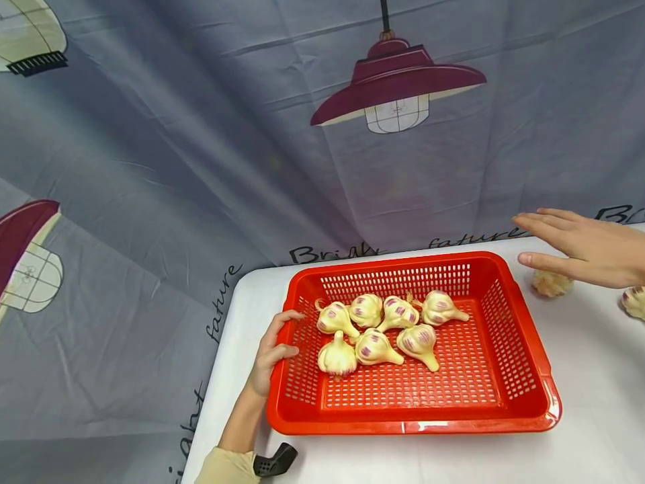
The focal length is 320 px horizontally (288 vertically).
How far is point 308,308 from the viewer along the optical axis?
21.93 inches

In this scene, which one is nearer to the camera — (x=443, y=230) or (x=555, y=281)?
(x=555, y=281)

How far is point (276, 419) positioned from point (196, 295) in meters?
0.303

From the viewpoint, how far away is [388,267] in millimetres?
531

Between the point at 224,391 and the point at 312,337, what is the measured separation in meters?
0.192

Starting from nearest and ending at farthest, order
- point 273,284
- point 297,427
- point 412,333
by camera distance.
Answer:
point 297,427 < point 412,333 < point 273,284

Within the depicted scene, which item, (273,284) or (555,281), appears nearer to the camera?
(555,281)

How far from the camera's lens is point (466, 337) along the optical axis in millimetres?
500

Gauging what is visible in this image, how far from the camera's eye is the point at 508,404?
410 mm

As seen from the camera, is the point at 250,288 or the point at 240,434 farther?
the point at 250,288

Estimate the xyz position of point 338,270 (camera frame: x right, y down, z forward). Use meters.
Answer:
(0.028, 0.054, 0.540)

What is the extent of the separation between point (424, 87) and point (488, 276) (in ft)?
1.048

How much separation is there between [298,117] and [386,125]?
0.108 meters

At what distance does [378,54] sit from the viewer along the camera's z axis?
0.327 metres

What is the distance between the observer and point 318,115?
372 millimetres

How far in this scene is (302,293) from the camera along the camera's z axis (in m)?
0.549

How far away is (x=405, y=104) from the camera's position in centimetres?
37.1

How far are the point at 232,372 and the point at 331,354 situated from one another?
0.216 metres

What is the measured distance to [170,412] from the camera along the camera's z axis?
1.624 feet

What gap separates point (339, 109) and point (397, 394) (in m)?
0.451

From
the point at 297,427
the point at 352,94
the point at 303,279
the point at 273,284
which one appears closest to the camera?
the point at 352,94

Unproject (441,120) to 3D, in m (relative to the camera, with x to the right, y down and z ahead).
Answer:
(0.150, -0.169, 0.387)

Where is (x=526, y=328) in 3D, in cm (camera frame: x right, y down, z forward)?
(26.2, 12.3, 38.6)
